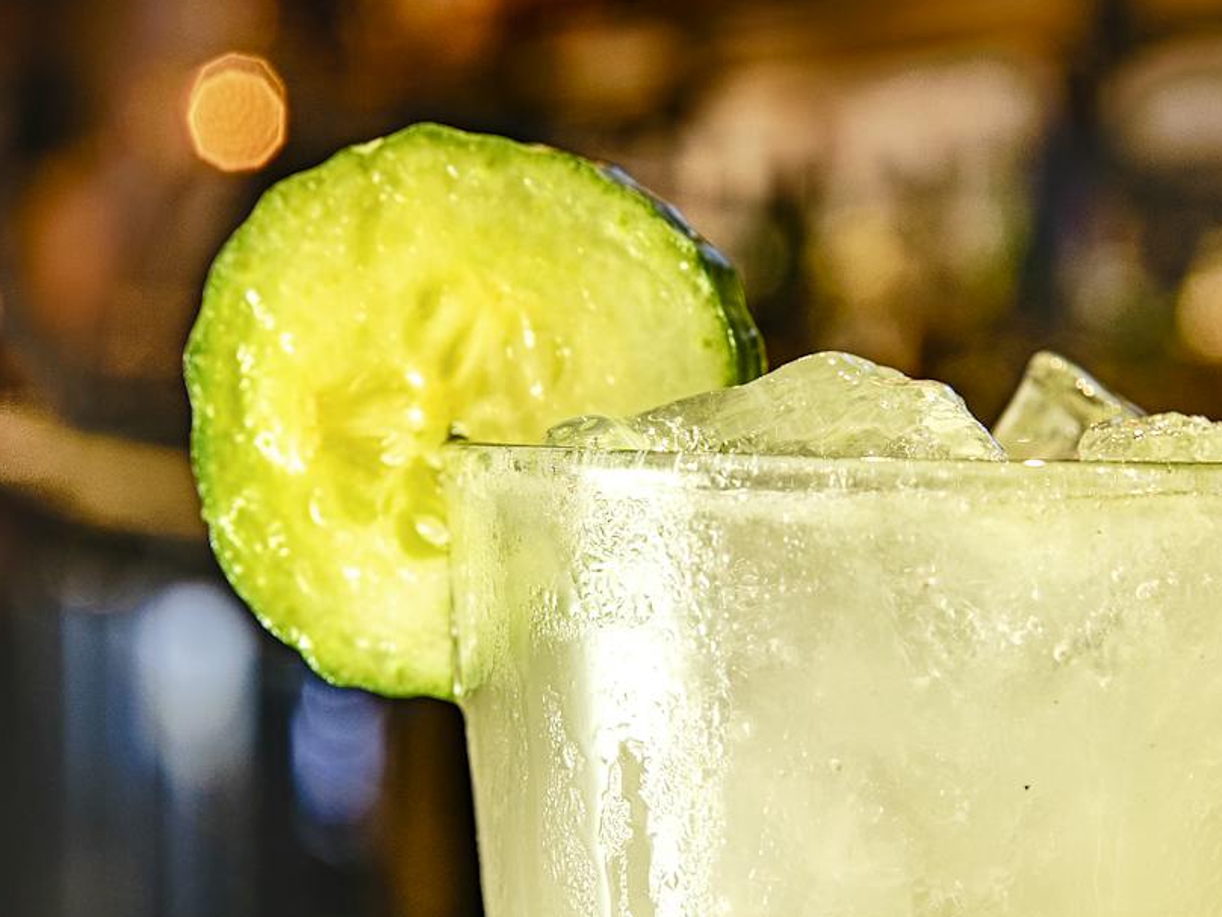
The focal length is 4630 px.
nearer of the glass rim and the cucumber slice: The glass rim
line length the cucumber slice @ (425, 362) to the glass rim @ (956, 469): 7.4 cm
depth of the ice cube @ (805, 419): 38.5 cm
